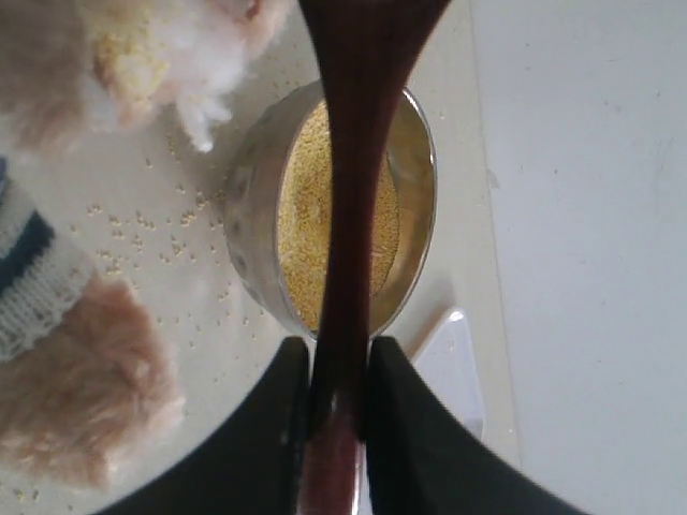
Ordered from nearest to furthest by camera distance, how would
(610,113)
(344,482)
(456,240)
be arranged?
(344,482)
(610,113)
(456,240)

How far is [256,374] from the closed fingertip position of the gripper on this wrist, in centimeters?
20.1

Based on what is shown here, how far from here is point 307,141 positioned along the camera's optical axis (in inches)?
10.10

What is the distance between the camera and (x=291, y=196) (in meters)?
0.257

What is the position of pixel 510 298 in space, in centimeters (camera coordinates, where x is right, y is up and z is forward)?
(19.2, -7.2, 60.1)

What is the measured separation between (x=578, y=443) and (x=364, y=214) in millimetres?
671

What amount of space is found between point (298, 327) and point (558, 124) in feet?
1.095

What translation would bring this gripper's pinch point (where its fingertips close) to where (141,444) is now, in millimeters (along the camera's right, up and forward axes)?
(-50, -21, 15)

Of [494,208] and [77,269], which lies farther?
[494,208]

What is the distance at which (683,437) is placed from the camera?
1.783ft

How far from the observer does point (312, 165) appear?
0.271 m

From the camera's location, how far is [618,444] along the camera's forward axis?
608 millimetres

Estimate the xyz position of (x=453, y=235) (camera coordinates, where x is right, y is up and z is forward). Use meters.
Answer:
(0.104, 0.000, 0.490)

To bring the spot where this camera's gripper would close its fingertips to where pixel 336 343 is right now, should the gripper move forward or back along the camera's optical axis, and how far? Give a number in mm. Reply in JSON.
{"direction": "back", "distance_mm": 19}

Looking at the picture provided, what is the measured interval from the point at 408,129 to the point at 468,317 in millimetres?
291

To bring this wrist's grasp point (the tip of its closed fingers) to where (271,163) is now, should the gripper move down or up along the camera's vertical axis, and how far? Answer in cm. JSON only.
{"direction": "up", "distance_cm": 6.1}

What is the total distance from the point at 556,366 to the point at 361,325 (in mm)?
577

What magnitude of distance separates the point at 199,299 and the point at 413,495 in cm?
22.1

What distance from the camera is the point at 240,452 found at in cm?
7.3

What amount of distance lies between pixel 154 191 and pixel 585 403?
22.01 inches

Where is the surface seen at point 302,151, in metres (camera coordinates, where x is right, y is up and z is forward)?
(-0.019, 0.041, 0.257)

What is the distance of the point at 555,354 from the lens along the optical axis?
60.0 cm

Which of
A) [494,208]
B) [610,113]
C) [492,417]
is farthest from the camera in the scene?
[492,417]

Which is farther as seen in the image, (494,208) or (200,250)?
(494,208)

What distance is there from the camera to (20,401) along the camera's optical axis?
12.2 cm

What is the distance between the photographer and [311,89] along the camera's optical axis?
0.749ft

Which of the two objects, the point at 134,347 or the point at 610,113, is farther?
the point at 610,113
